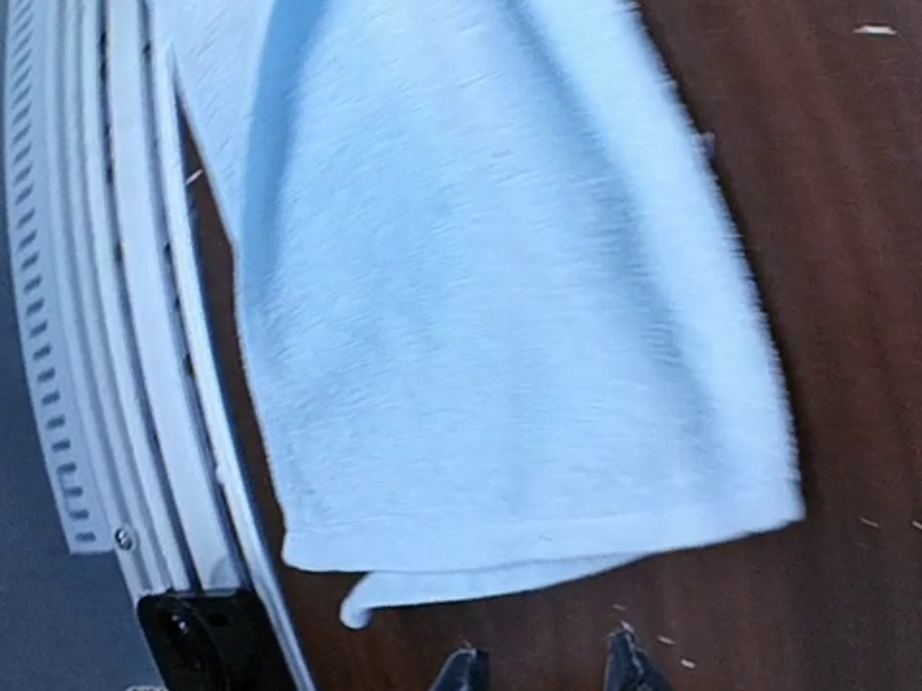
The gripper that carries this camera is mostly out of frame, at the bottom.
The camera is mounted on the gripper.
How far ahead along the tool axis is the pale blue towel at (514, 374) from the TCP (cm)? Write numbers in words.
eleven centimetres
